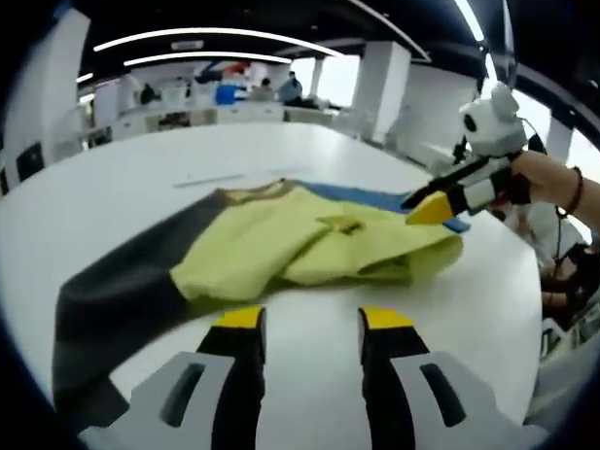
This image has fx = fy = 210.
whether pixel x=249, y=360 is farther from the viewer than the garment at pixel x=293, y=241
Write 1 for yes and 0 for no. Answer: 0
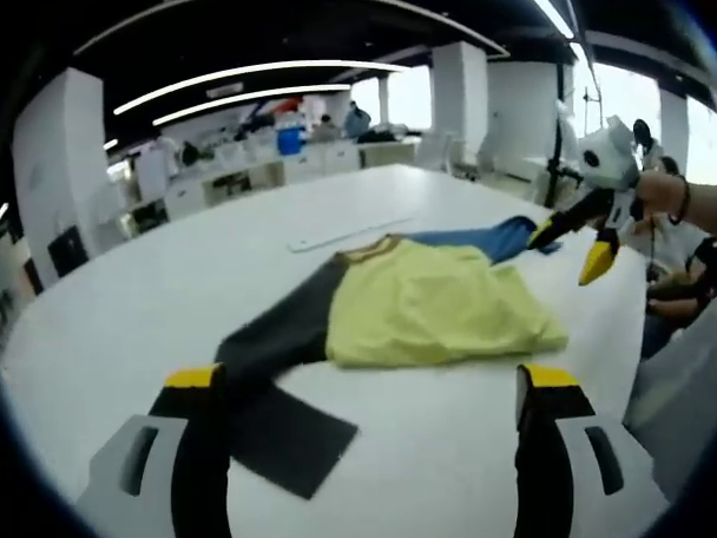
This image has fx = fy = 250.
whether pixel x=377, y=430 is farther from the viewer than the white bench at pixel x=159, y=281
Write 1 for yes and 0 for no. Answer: 0
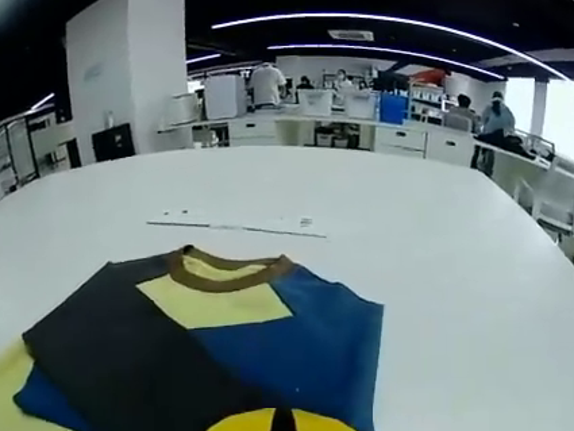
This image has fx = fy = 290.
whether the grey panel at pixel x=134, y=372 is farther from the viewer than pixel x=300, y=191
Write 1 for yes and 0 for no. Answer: 0
